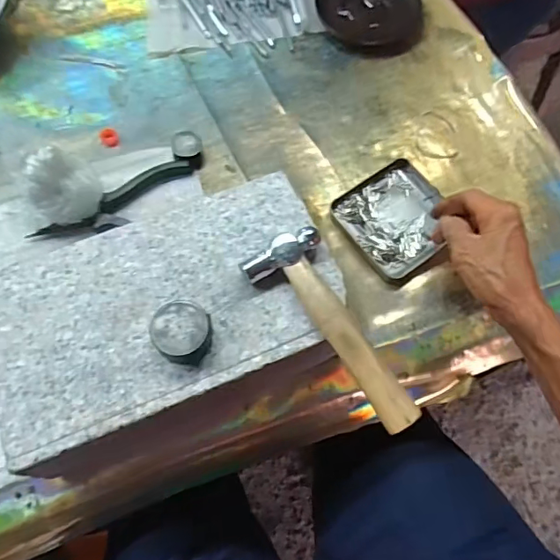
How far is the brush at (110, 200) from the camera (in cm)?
43.8
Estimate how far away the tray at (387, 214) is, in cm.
46.3
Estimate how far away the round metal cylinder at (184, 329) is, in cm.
32.6
